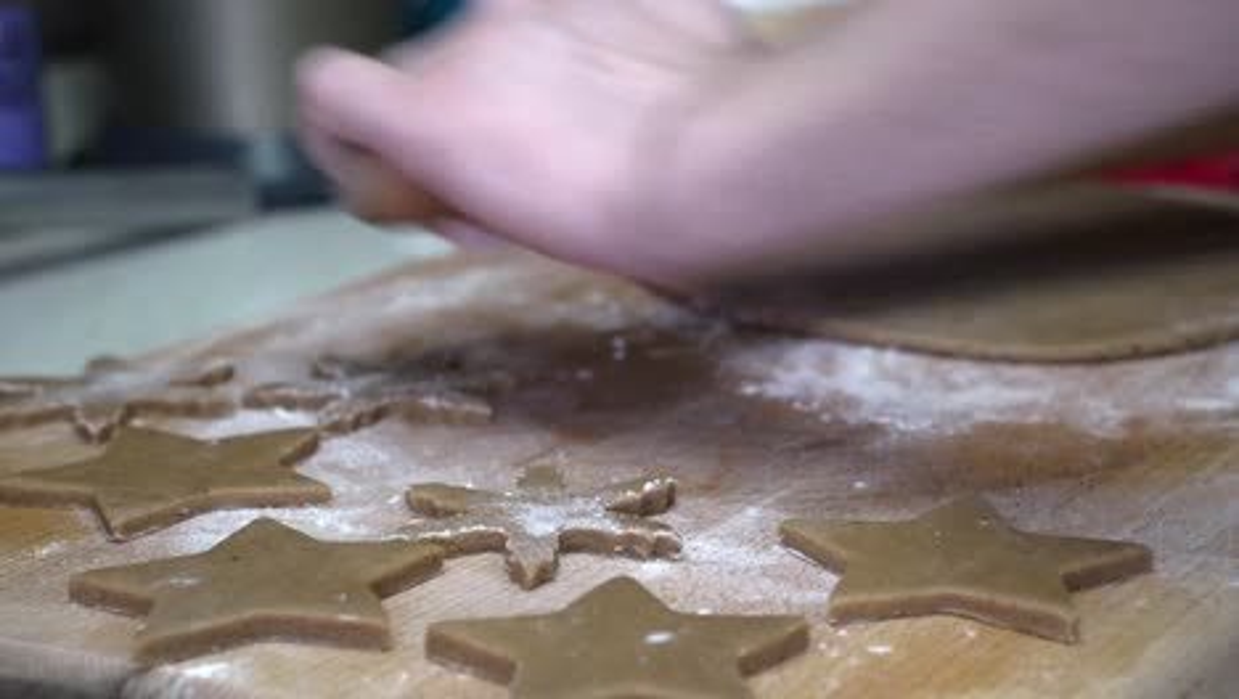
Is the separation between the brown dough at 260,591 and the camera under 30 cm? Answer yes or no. no
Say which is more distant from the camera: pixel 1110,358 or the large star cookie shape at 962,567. pixel 1110,358
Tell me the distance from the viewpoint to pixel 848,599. 55.1 cm
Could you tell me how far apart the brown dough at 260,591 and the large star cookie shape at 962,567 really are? 14.9 cm
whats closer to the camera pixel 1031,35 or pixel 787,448 pixel 1031,35
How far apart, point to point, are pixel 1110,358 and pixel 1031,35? 21.4 cm
